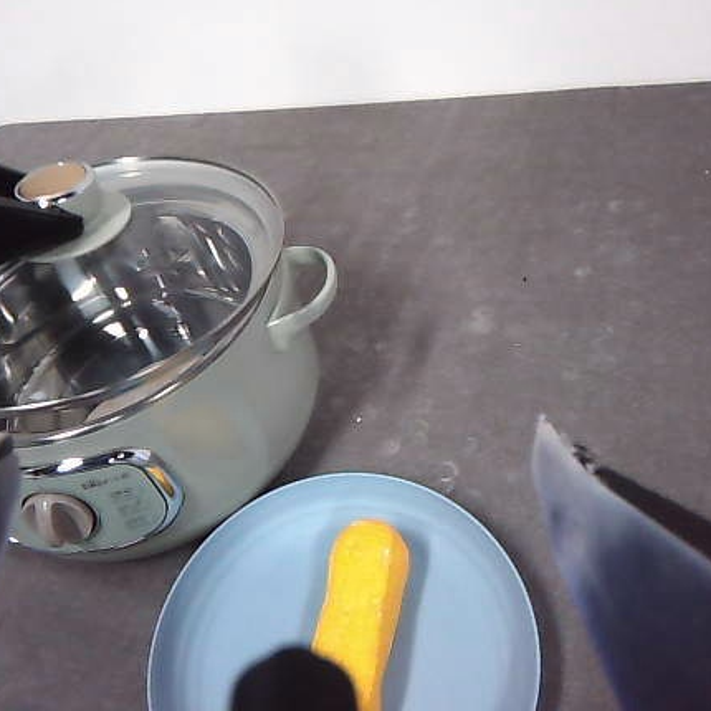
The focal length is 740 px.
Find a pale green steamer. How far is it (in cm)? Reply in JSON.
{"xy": [222, 415], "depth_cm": 41.2}
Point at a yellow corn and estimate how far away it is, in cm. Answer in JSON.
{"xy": [361, 587], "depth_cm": 38.2}
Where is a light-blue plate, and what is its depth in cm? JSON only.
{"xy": [468, 614], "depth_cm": 39.3}
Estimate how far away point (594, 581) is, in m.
0.112
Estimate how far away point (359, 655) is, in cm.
35.9
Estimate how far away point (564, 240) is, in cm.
59.2
